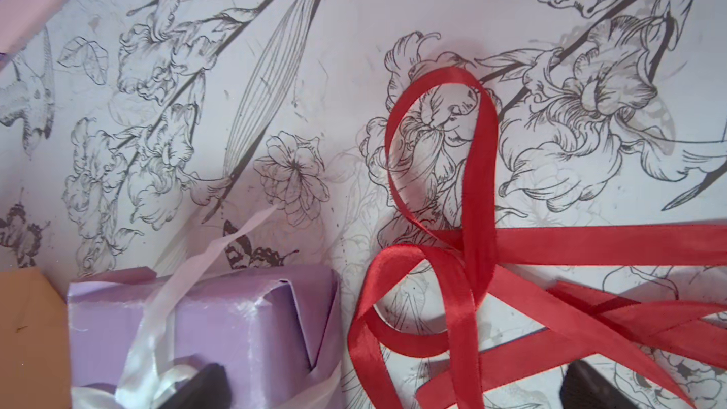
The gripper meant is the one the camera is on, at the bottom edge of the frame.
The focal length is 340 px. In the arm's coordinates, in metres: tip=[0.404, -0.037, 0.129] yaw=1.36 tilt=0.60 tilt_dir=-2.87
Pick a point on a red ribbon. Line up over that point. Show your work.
Red ribbon: pixel (473, 260)
Going straight down, the gripper lands at: (447, 299)
Error right in the image ≈ 0.013 m
Error up in the image ≈ 0.019 m
Image right, in the arm's axes = (cos(yaw), sin(yaw)) = (cos(1.36), sin(1.36)) = (0.209, 0.978)
Image up, in the arm's axes = (-sin(yaw), cos(yaw)) = (-0.978, 0.209)
Move = error right × image right + error up × image up = 0.013 × (0.209, 0.978) + 0.019 × (-0.978, 0.209) = (-0.016, 0.017) m
New position = tip + move = (0.404, -0.037) + (-0.016, 0.017) = (0.388, -0.020) m
Length of the move = √((-0.016)² + 0.017²) = 0.023 m
Already lined up (within 0.02 m)? 0.023 ≥ 0.02, so no
